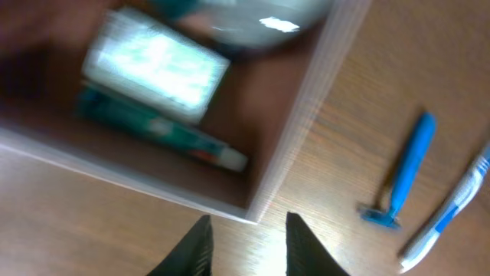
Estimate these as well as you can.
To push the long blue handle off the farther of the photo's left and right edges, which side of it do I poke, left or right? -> right
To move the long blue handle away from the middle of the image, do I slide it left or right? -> right
